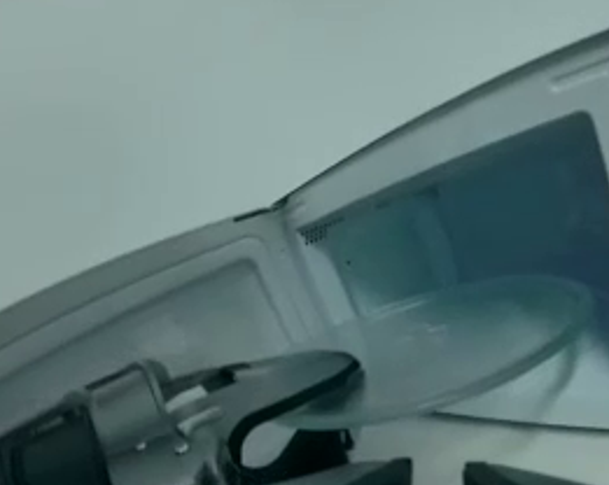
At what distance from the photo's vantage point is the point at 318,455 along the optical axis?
7.28 inches

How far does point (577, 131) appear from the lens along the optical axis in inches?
5.83

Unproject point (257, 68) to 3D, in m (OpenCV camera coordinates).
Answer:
(-0.107, -0.343, 0.714)

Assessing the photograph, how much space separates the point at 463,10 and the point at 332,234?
17.91 inches

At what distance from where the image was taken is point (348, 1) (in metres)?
0.696

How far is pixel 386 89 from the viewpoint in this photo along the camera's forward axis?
2.231 ft

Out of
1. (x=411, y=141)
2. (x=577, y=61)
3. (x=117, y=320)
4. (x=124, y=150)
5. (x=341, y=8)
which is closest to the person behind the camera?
(x=577, y=61)

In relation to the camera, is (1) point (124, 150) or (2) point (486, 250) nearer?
(2) point (486, 250)

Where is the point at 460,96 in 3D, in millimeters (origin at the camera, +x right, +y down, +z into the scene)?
(84, -88, 186)

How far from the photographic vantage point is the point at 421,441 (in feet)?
0.927

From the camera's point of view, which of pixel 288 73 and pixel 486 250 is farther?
pixel 288 73

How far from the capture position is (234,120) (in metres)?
0.671

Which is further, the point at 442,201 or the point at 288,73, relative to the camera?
the point at 288,73

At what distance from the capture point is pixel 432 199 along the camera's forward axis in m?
0.467

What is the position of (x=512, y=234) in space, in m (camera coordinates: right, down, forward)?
(0.261, -0.016, 0.399)

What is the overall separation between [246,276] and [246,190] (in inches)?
13.54

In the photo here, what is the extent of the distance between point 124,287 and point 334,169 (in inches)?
7.24

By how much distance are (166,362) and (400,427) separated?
225 millimetres

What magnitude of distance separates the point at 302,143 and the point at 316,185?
44.4cm

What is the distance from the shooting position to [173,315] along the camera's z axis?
0.988 ft

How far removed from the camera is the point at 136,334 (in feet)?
0.925

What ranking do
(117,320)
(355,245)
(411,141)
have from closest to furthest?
(411,141), (117,320), (355,245)

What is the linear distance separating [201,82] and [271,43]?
0.622ft
